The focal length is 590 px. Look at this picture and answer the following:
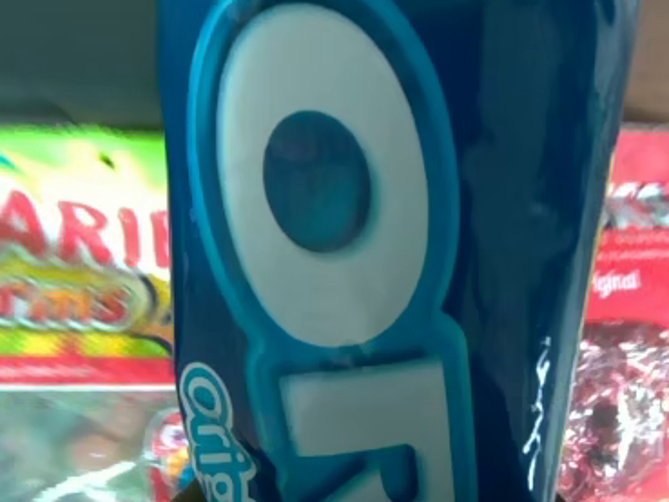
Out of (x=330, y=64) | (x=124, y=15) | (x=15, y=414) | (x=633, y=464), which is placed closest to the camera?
(x=330, y=64)

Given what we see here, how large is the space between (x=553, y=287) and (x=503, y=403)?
13 millimetres

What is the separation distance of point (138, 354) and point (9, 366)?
36 mm

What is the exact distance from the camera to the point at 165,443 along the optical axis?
0.185 meters

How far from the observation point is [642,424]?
0.227 m

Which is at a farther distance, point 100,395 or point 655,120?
point 655,120

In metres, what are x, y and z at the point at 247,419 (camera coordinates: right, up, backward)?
(-0.009, -0.018, -0.061)

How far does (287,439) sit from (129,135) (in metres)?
0.153

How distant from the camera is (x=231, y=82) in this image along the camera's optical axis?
56 millimetres

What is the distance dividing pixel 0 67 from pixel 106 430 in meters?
0.117

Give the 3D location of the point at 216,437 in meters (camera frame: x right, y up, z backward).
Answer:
(-0.013, -0.020, -0.064)

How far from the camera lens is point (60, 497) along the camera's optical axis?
180mm

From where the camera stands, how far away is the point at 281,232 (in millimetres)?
57

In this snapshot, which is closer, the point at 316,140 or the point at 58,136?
the point at 316,140

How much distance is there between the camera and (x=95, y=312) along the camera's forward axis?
0.590 feet

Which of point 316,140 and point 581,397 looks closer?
point 316,140

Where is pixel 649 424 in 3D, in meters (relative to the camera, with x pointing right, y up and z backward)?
(0.128, -0.071, -0.228)

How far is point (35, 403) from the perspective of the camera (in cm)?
17.6

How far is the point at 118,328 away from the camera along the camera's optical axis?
180 mm

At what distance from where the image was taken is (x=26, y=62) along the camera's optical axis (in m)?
0.191

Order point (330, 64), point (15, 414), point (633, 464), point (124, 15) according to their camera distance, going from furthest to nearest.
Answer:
1. point (633, 464)
2. point (124, 15)
3. point (15, 414)
4. point (330, 64)

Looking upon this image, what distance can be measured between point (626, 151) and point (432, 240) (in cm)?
21.0

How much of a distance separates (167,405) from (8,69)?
116 mm
